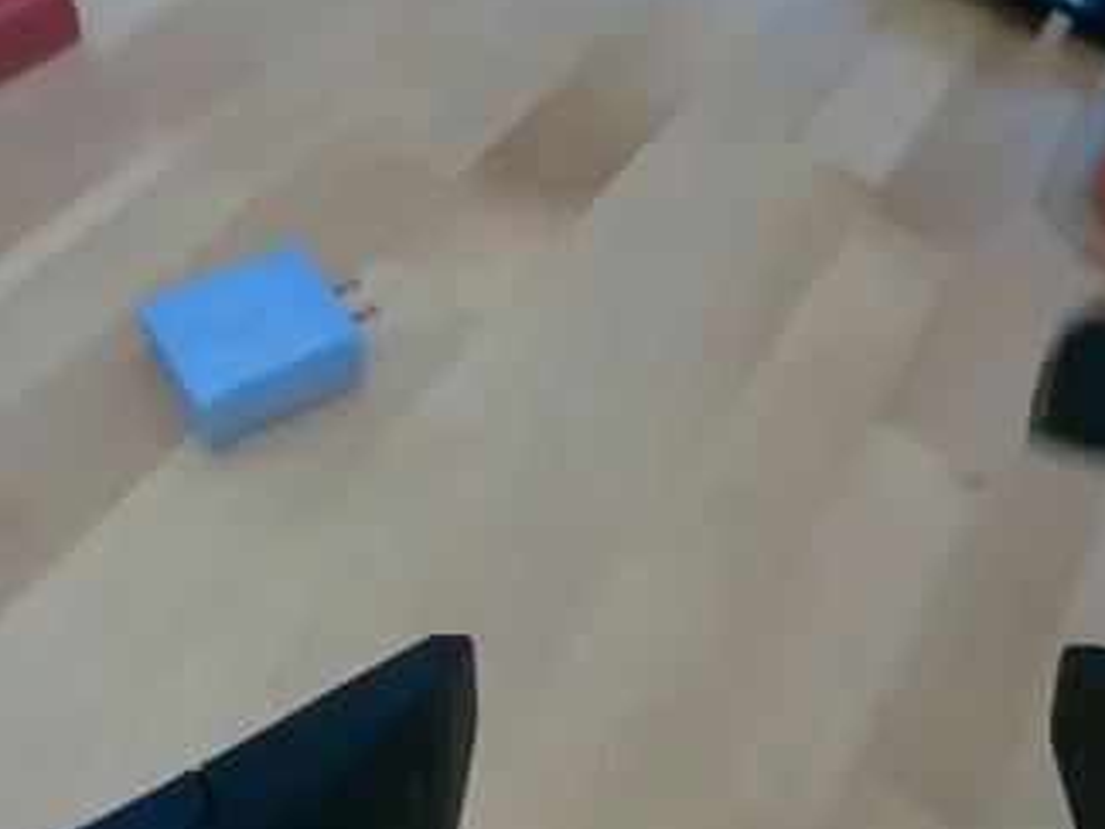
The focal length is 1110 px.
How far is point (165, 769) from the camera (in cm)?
30.3
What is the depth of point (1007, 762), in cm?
36.4
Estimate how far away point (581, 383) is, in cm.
40.0
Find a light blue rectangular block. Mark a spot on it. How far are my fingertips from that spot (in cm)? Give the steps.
Where the fingertips would meet: pixel (760, 688), depth: about 11.0 cm
Light blue rectangular block: pixel (250, 329), depth: about 34.9 cm
Forward = object depth - fingertip depth = 34.9 - 11.0 = 23.9 cm
Right of the fingertips: about -13.9 cm
Down from the fingertips: about -7.2 cm
Straight-line distance = sqrt(forward^2 + right^2 + down^2) = sqrt(23.9^2 + (-13.9)^2 + (-7.2)^2) = 28.6 cm
